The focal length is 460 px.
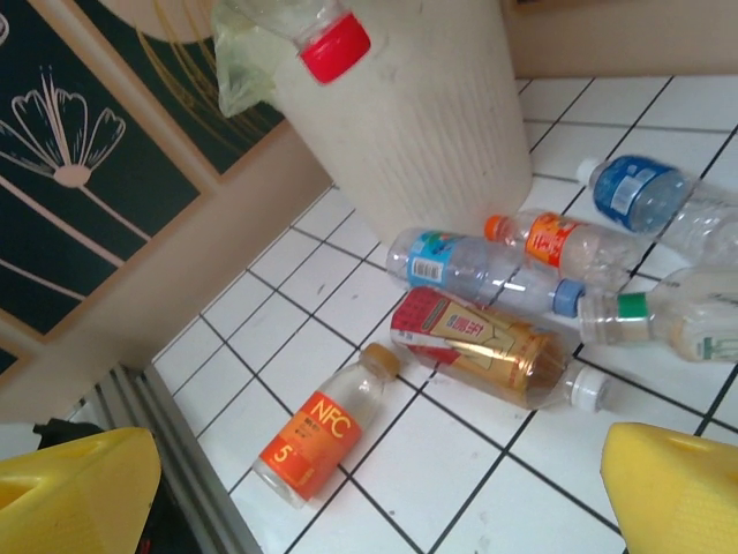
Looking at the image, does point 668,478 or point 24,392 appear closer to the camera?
point 668,478

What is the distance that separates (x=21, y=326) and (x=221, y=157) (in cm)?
37.6

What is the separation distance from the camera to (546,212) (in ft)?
1.410

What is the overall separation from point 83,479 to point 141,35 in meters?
0.714

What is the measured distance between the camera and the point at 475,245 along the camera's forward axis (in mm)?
433

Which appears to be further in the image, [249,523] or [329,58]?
[249,523]

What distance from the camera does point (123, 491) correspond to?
8.2cm

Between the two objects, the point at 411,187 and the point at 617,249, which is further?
the point at 411,187

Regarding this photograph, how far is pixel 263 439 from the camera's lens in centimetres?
48.4

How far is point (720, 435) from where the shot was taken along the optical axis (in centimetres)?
30.1

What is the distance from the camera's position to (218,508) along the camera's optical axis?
0.452 metres

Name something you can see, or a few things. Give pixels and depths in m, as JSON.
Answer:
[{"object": "NFC bottle", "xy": [323, 429], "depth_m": 0.386}, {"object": "red-and-gold bottle", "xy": [490, 352], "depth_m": 0.350}]

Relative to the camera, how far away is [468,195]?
467 mm

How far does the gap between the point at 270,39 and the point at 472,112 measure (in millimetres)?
184

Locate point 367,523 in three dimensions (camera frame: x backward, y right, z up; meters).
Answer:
(-0.373, -0.001, -0.199)

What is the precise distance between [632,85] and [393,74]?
15.41 inches

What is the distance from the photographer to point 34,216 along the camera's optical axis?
601 mm

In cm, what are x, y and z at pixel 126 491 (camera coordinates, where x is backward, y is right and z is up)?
(-8.3, -4.5, -3.8)
